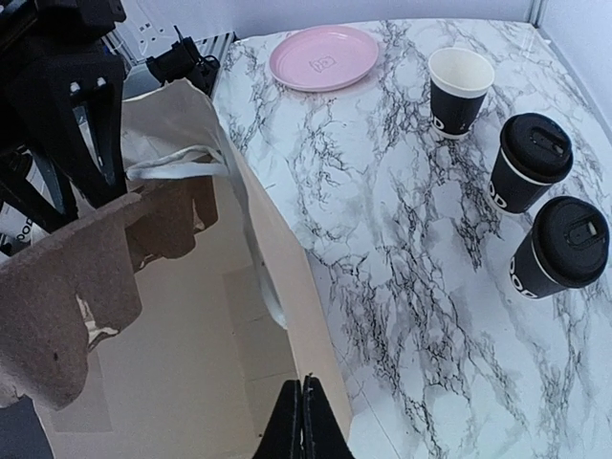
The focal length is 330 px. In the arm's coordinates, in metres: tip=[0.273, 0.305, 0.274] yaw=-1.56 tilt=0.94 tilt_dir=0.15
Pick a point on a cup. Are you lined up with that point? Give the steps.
Cup: pixel (462, 76)
Spot straight below the gripper: (345, 385)
Gap right in the picture ~ 0.185 m
Gap up in the picture ~ 0.333 m
Picture right, in the arm's axes = (cos(yaw), sin(yaw)) = (cos(-1.56), sin(-1.56)) = (0.011, -1.000)
Picture up, in the arm's axes = (-sin(yaw), cos(yaw)) = (1.000, 0.011)
Move = gap right * picture right + gap up * picture up = 0.185 * (0.011, -1.000) + 0.333 * (1.000, 0.011) = (0.335, -0.181) m
Goal = tip + move = (0.273, 0.305) + (0.335, -0.181) = (0.608, 0.124) m
Length of the move = sqrt(0.335**2 + (-0.181)**2) = 0.381 m
Lined up (within 0.02 m)? 0.381 >= 0.02, so no
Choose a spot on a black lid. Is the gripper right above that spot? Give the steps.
Black lid: pixel (570, 229)
Spot straight below the gripper: (345, 385)
Gap right in the picture ~ 0.222 m
Gap up in the picture ~ 0.103 m
Picture right, in the arm's axes = (cos(yaw), sin(yaw)) = (cos(-1.56), sin(-1.56)) = (0.011, -1.000)
Picture up, in the arm's axes = (-sin(yaw), cos(yaw)) = (1.000, 0.011)
Move = gap right * picture right + gap up * picture up = 0.222 * (0.011, -1.000) + 0.103 * (1.000, 0.011) = (0.105, -0.221) m
Goal = tip + move = (0.273, 0.305) + (0.105, -0.221) = (0.378, 0.084) m
Length of the move = sqrt(0.105**2 + (-0.221)**2) = 0.245 m
Lined up (within 0.02 m)? 0.245 >= 0.02, so no
